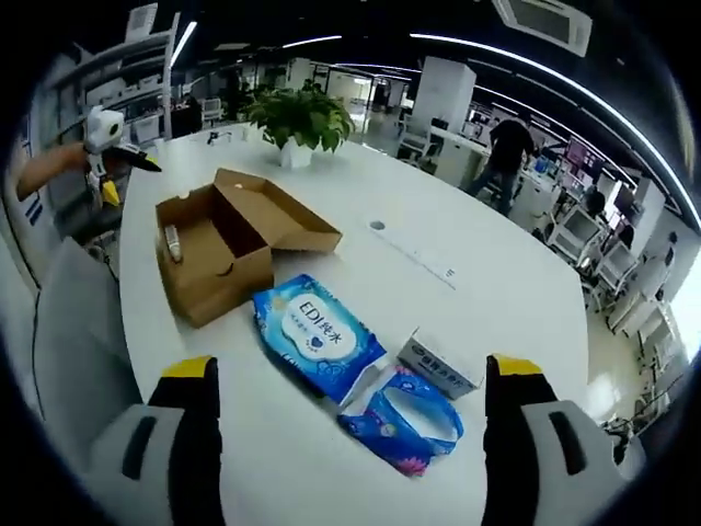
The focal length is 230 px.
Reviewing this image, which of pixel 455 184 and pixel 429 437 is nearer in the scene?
pixel 429 437

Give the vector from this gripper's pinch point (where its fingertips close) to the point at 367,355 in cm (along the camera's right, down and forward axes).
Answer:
(0.8, 6.5, 14.2)

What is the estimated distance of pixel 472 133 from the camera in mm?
4185

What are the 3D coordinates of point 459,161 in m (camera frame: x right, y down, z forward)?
(1.433, -1.294, 2.639)

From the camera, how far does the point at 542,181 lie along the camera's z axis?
7.209ft

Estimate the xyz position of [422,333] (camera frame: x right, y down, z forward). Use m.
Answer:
(0.092, 0.097, 0.280)

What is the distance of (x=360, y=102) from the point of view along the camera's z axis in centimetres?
516.1

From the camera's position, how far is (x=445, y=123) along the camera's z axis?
13.845ft

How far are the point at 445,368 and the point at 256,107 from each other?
2.918 feet

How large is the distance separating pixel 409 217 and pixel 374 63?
6.563 metres

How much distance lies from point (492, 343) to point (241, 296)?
439mm

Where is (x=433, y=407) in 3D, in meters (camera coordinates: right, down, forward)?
(0.090, 0.164, 0.205)

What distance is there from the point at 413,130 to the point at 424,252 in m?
3.107

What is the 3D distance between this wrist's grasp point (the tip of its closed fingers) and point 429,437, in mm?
158

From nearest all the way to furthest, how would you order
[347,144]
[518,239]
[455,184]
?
1. [518,239]
2. [347,144]
3. [455,184]

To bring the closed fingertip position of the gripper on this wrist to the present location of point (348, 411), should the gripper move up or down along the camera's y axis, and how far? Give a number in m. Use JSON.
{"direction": "down", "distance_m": 0.118}

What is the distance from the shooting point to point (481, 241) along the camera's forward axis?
60.7 centimetres

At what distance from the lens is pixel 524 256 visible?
0.597 m

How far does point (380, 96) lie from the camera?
5067 millimetres

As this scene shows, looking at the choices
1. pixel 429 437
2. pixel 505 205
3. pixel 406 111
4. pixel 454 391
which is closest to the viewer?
pixel 429 437

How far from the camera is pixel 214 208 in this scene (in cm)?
47.2

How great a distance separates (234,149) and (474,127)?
5328 millimetres

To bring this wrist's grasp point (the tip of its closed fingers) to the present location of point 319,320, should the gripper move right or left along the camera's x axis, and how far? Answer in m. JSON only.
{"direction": "left", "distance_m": 0.055}

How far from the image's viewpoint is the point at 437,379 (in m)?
0.266

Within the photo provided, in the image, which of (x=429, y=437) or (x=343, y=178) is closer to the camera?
(x=429, y=437)

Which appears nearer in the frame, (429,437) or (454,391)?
(429,437)

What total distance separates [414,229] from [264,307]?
0.429m
